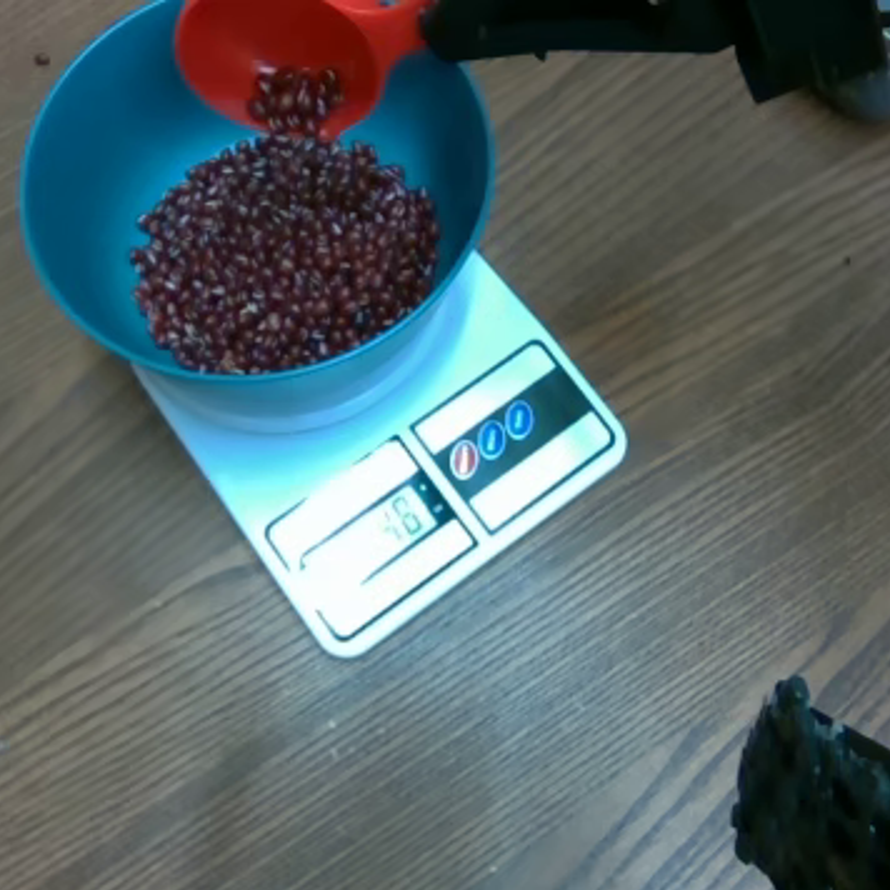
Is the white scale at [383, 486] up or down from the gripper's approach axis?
down
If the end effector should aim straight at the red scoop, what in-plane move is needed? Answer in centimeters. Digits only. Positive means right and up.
(-4.8, +7.9)
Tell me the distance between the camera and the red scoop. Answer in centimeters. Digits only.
29.2
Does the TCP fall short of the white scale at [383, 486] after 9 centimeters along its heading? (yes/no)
yes
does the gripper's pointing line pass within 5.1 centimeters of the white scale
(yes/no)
no
